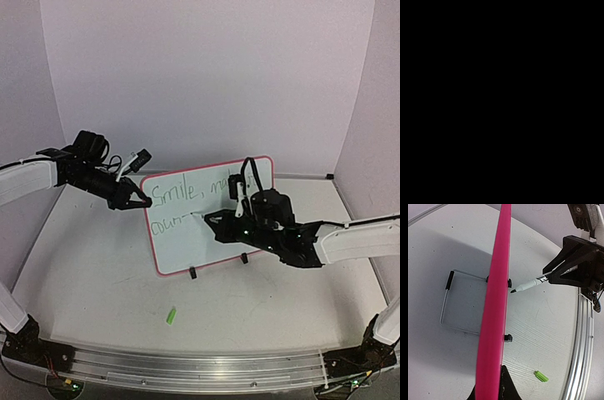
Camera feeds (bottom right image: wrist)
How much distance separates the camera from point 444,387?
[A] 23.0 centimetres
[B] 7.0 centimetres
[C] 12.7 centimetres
[A] 23.0 centimetres
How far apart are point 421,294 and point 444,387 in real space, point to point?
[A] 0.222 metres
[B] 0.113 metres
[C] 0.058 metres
[A] 0.222 metres
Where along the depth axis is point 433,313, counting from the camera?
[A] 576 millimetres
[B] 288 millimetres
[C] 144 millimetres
[B] 288 millimetres
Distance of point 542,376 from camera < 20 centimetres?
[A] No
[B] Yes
[A] No
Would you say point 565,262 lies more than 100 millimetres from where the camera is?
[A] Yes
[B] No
[A] Yes
